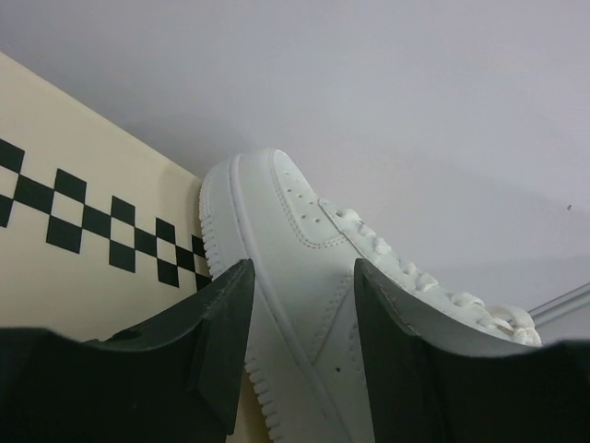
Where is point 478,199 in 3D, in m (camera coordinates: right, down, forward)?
(0.201, -0.025, 0.402)

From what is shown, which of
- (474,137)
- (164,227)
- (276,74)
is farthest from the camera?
(474,137)

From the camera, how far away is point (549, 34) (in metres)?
0.270

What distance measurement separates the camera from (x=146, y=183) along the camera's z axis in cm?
18.2

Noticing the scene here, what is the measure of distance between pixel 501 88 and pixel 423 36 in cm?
9.7

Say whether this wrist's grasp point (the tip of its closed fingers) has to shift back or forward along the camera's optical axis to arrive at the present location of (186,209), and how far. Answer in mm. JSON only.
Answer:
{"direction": "forward", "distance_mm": 53}

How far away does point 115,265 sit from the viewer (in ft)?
0.454

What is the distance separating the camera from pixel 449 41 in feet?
0.827

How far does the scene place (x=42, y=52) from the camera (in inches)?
7.65

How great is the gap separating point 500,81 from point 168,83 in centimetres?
25.5

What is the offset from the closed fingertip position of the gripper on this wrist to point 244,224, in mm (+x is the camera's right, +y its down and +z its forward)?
(-27, -18, 22)

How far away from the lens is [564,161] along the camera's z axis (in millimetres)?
391

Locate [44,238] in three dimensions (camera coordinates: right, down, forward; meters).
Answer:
(-0.085, 0.005, 0.118)

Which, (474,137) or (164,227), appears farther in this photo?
(474,137)

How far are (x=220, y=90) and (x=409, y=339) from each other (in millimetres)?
209

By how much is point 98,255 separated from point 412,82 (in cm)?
24.0

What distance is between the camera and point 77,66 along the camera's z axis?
20.4cm

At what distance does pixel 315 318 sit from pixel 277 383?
30 mm

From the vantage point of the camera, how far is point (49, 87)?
0.156 m

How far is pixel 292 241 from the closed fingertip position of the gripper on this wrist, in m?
0.015

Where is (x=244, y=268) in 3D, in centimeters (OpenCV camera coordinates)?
(-2.2, 1.8, 14.1)

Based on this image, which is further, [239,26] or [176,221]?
[239,26]

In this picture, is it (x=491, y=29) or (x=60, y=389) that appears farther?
(x=491, y=29)

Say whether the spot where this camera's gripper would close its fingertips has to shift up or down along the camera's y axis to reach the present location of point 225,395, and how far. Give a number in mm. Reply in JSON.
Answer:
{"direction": "down", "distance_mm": 33}

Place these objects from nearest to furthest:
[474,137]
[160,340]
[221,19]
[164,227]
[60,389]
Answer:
[60,389], [160,340], [164,227], [221,19], [474,137]

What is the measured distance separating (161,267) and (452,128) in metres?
0.268

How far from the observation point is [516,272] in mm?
577
